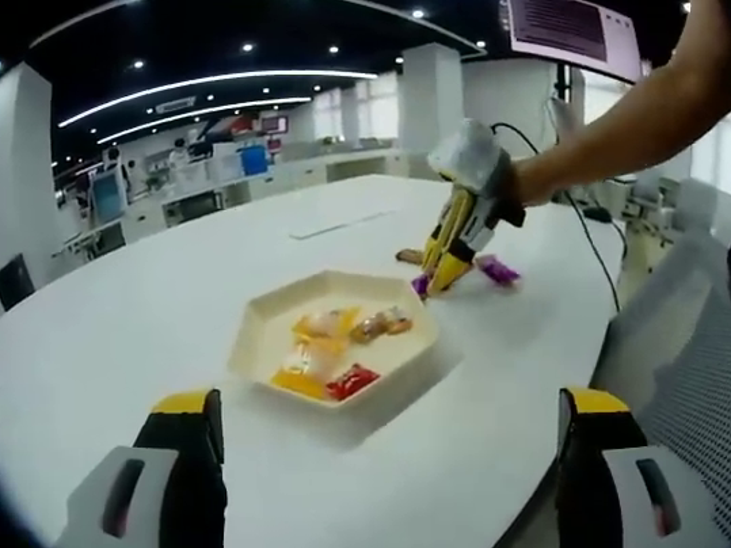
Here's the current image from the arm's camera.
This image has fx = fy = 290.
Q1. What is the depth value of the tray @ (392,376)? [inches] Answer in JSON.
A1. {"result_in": 9.1}

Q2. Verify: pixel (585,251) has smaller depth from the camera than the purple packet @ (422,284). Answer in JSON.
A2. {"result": false}

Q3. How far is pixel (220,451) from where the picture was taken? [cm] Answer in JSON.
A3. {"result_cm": 7.8}

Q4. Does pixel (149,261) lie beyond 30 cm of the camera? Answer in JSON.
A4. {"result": true}

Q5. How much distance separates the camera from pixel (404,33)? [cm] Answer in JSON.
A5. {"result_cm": 329.9}

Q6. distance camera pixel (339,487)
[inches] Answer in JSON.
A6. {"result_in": 6.3}

